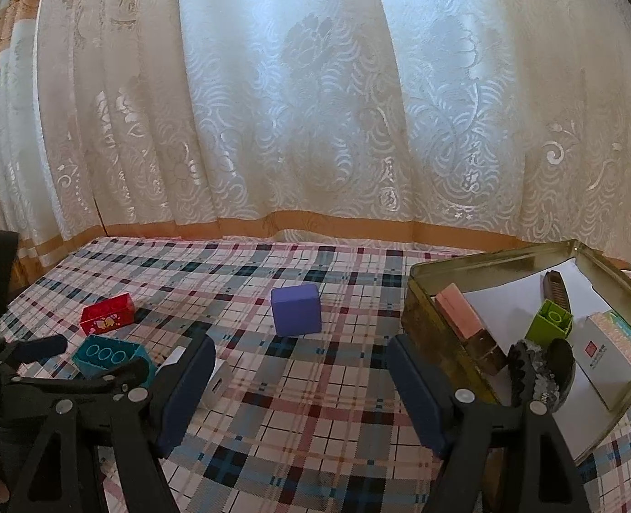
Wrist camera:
> For the surface at <323, 302> and the surface at <393, 171>, whose distance to the camera is larger?
The surface at <393, 171>, by depth.
> which of the surface at <500, 203> and the surface at <122, 348> does the camera see from farther away
The surface at <500, 203> is more distant.
> Camera-to-surface at <307, 73> range in meters?
Roughly 0.288 m from the viewpoint.
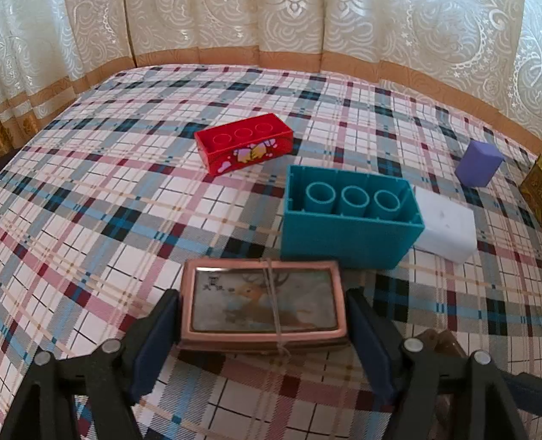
> For the surface at <156, 100> and the surface at <365, 325>, whose distance to the camera is larger?
The surface at <156, 100>, by depth.
> which of the surface at <452, 363> and the surface at <245, 406> does the camera see from farther away
The surface at <245, 406> is more distant.
> Camera-to-surface at <346, 355> range in meters?
Roughly 0.105 m from the viewpoint.
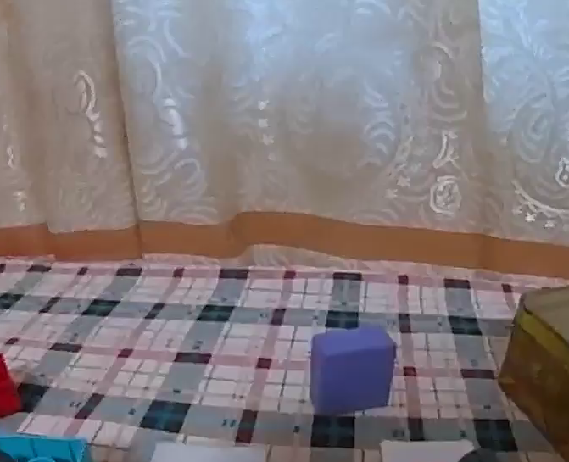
> For the surface at <264, 342> and the surface at <426, 112>, whose distance to the camera is larger?
The surface at <426, 112>, by depth.
> which of the surface at <412, 454> and the surface at <332, 298> does the camera see from farther away
The surface at <332, 298> is more distant.
> Camera-to-surface at <298, 108> range in meters?
Roughly 0.392 m from the viewpoint.
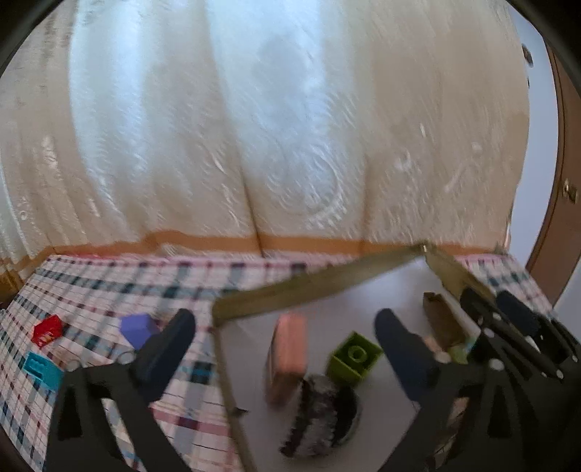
> For the surface at <117, 244> and the surface at <251, 436>, whose distance to the camera is larger?
The surface at <117, 244>, by depth.
> which of the surface at <130, 306> and the surface at <259, 335> does the camera see from farther away
The surface at <130, 306> is more distant.
> Camera-to-surface at <264, 80> range in meters?
Roughly 0.195 m from the viewpoint.
